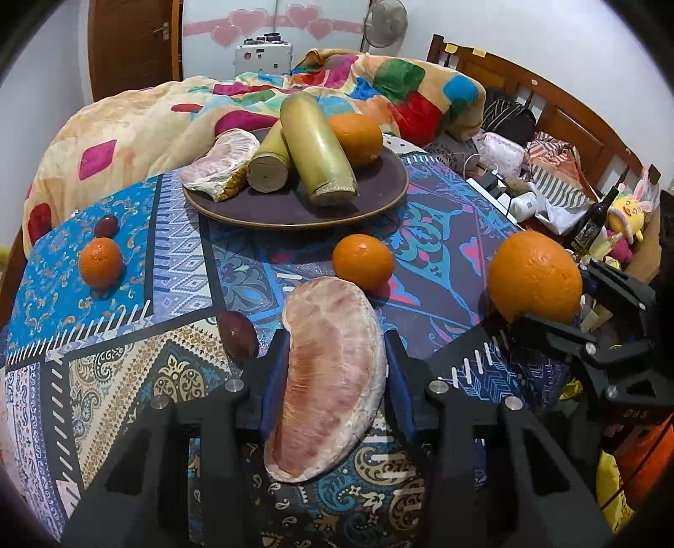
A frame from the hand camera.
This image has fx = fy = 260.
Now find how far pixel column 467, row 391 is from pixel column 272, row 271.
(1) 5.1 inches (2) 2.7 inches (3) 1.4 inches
1
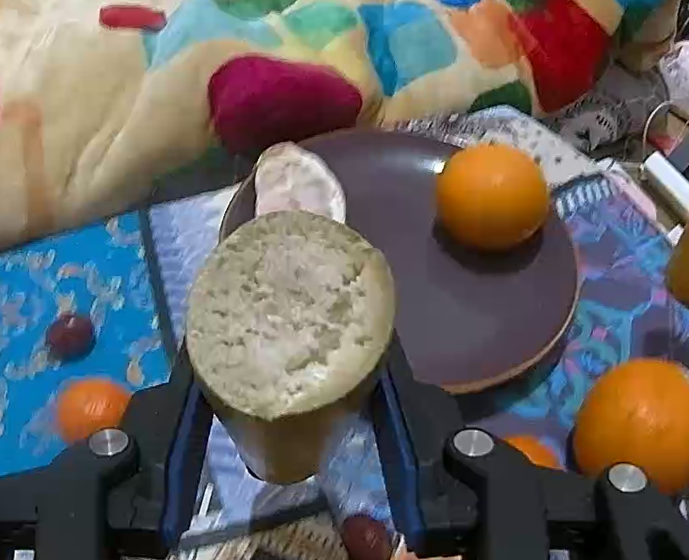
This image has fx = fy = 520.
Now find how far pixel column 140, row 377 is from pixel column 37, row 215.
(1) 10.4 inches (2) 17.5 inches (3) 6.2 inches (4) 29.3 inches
1
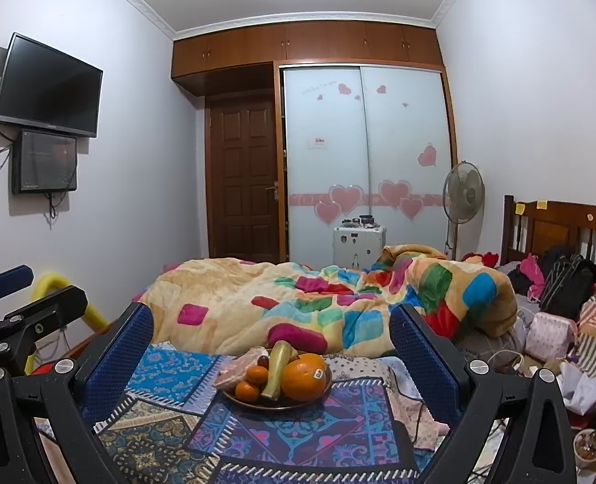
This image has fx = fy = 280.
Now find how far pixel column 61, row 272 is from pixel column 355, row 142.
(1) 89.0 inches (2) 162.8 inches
1
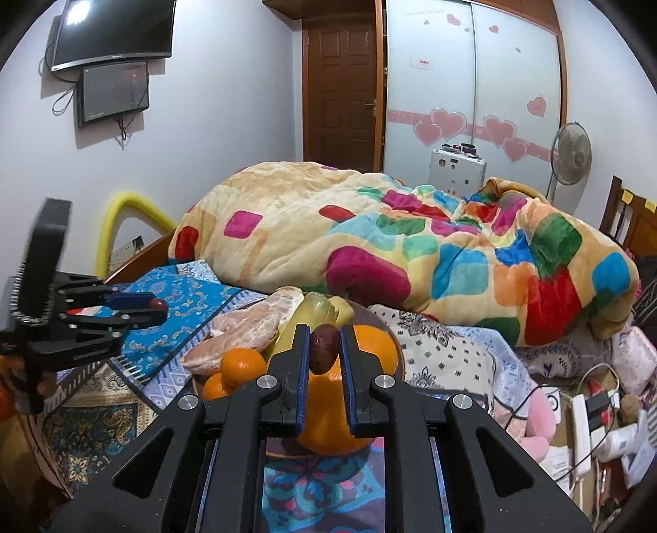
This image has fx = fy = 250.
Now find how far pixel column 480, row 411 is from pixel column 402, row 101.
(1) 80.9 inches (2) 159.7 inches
1
